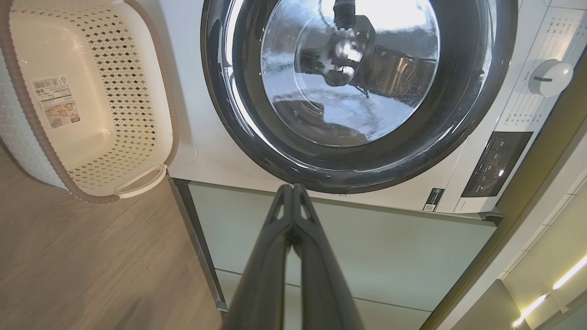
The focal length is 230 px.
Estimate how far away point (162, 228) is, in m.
0.657
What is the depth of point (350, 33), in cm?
38.4
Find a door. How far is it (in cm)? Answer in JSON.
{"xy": [256, 138], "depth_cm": 45.5}
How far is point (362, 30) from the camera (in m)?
0.378
